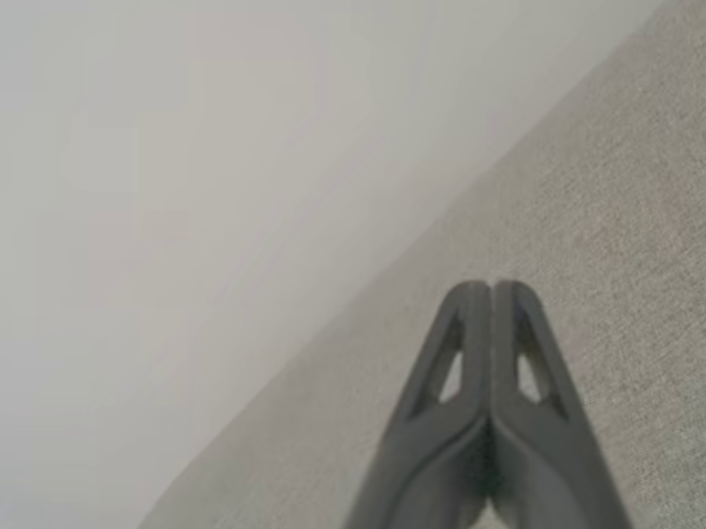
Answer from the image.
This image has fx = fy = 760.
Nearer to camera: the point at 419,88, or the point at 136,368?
That's the point at 419,88.
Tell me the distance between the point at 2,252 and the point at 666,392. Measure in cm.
approx 73.9 centimeters
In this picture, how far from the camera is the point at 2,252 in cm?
81.5 centimeters.
